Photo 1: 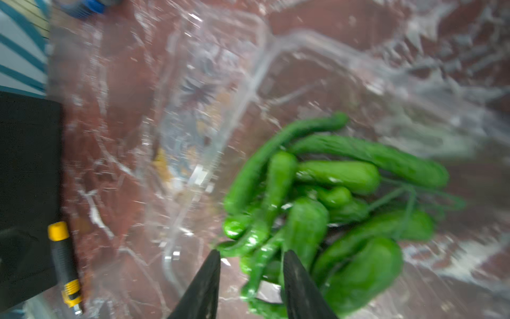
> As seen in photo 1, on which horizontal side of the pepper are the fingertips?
left
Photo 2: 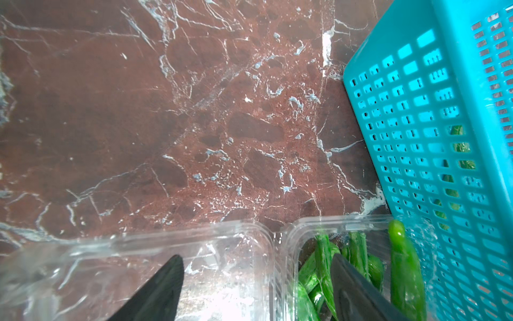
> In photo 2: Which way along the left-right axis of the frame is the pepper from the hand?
right
